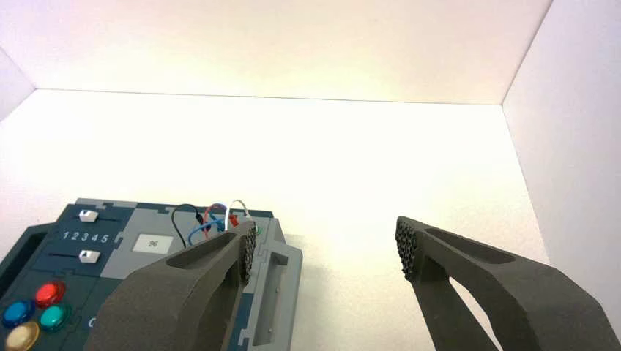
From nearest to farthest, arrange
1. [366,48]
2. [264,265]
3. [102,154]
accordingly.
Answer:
[264,265] → [366,48] → [102,154]

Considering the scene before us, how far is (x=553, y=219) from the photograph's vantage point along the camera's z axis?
41.9cm

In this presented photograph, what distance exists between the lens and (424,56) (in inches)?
21.83

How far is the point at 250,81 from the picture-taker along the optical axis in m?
0.664

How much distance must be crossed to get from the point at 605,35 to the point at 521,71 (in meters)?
0.180

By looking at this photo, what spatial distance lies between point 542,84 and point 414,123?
20.1 cm

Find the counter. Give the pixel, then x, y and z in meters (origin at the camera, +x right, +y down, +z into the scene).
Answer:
(366, 168), at (0.105, -0.015, 0.541)

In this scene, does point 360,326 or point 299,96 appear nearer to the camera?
point 360,326

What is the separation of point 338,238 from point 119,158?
1.517 ft

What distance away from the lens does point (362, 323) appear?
1.286ft

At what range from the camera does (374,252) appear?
1.470ft

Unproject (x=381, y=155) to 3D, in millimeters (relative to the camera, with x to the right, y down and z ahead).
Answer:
(136, -39, 557)

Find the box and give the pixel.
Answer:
[116, 275]

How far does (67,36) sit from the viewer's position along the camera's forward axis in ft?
2.158

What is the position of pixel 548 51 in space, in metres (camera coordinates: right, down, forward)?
(0.360, -0.187, 0.456)

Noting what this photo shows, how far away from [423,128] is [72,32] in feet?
2.453

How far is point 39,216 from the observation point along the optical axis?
545mm

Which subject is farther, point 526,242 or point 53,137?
point 53,137

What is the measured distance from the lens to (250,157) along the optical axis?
1.909 feet
